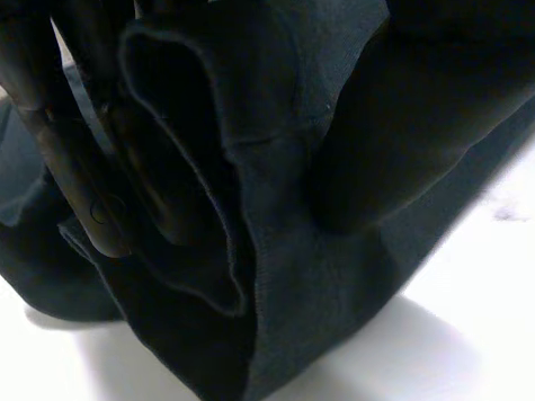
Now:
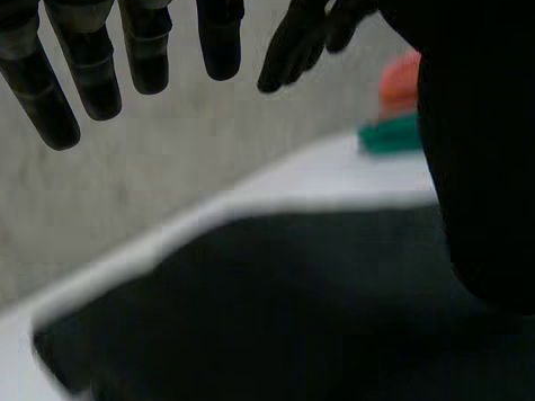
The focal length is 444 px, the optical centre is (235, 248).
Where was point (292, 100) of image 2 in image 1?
out of view
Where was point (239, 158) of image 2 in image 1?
out of view
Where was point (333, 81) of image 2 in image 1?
out of view
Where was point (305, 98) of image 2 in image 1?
out of view
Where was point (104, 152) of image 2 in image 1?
out of view
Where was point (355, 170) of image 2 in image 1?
out of view
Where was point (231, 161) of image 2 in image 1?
out of view
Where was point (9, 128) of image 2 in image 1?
out of view
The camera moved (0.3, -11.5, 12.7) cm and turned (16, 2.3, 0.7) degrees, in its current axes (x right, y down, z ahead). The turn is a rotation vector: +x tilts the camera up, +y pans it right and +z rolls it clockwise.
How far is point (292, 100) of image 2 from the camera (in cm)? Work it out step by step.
In image 1: out of view, so can't triangulate
Estimated depth ≈ 84.4 cm
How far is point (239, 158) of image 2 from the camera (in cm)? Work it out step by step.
In image 1: out of view, so can't triangulate
Estimated depth ≈ 78.1 cm
